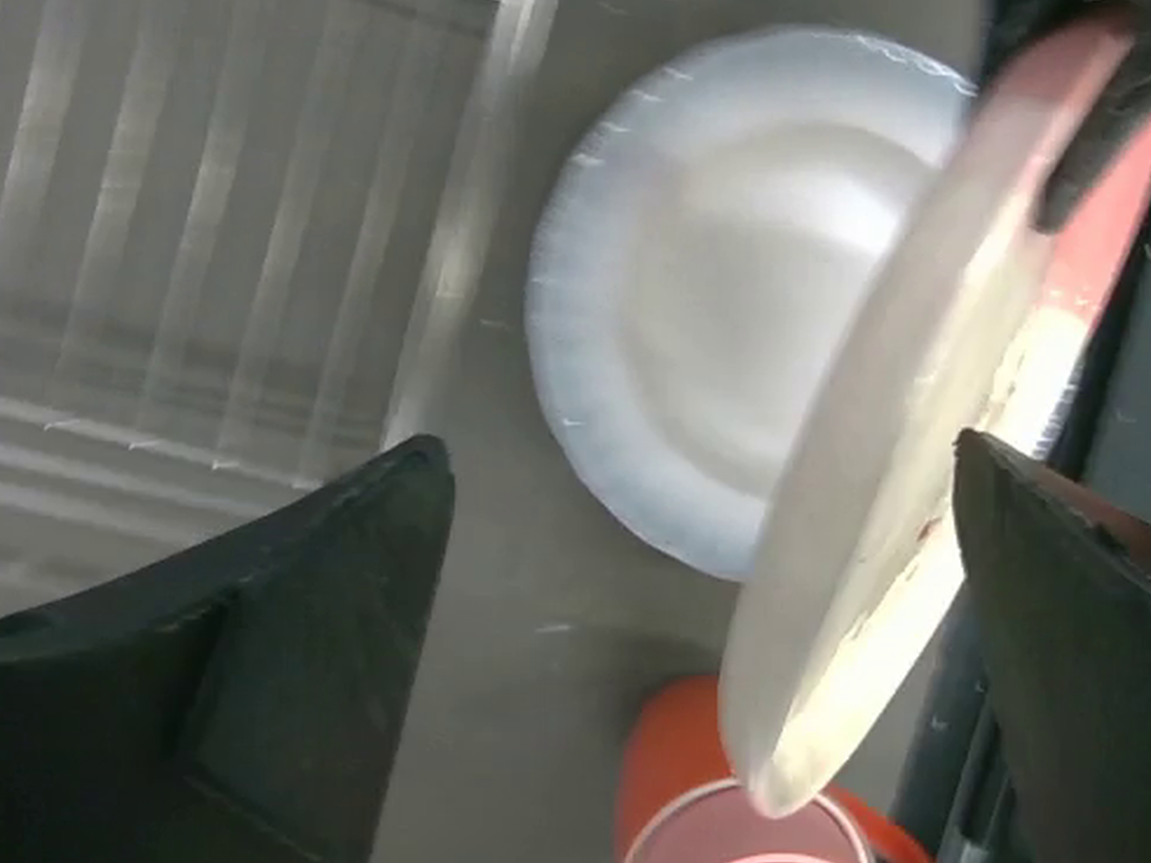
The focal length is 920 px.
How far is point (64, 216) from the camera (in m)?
0.343
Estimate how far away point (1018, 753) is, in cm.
11.8
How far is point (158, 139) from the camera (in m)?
0.345
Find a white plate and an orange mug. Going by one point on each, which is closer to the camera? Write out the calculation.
White plate: at (718, 226), depth ≈ 36.8 cm
Orange mug: at (692, 840), depth ≈ 26.7 cm
Compare the depths: 26.7 < 36.8
Closer to the camera: orange mug
